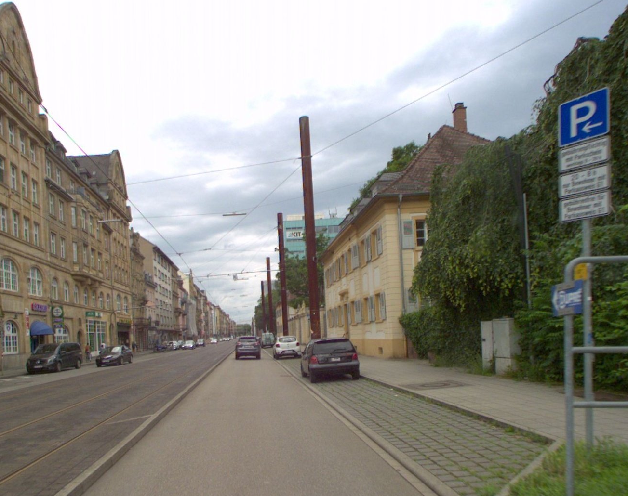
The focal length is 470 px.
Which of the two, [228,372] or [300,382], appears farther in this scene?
[228,372]

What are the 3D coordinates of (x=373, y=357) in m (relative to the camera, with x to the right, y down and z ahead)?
(3.00, 5.53, 24.19)

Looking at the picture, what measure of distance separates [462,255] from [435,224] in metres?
3.15

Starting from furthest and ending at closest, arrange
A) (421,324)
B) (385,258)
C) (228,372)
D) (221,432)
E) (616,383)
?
(385,258), (228,372), (421,324), (616,383), (221,432)

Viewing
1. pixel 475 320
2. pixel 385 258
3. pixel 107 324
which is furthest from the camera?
pixel 107 324

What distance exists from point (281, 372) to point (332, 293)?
705 inches

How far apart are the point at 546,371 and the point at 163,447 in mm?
8629

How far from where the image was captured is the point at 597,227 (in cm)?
1031

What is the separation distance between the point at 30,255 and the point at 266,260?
37958mm

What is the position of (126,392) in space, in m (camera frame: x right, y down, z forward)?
(-5.22, 3.91, 12.00)

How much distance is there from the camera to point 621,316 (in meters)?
9.22

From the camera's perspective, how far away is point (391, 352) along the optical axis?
22226 mm

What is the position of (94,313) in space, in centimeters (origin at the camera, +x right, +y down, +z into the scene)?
(-2232, 626, 4446)

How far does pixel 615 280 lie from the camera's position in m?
9.36

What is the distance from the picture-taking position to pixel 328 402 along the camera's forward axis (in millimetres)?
10409

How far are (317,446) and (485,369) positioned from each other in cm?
813

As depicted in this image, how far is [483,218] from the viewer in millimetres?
13222

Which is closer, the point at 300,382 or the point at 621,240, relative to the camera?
the point at 621,240

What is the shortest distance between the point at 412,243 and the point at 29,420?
18.4 metres

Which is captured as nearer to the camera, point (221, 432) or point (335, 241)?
point (221, 432)

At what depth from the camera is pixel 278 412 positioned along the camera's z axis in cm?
889

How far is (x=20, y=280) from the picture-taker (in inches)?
1252

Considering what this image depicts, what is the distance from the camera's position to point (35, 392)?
12883 mm
